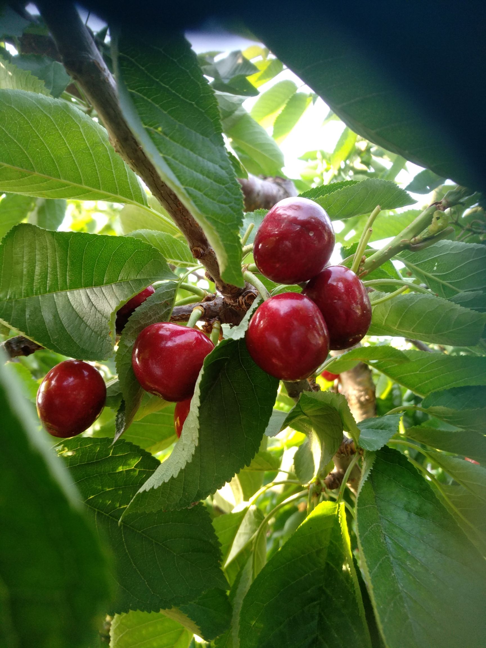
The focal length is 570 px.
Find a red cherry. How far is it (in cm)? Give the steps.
Position in the image: (293, 241)
Endpoints: (272, 280), (315, 203)
Size in pixels = sqrt((315 - 272)^2 + (280 - 203)^2) = 88 px
Physical size: about 2.7 cm
Distance = focal length * physical size / size in pixels = 570 * 2.7 / 88 = 17.5 cm
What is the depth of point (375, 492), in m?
0.181
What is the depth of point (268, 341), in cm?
15.7
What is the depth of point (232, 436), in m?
0.168
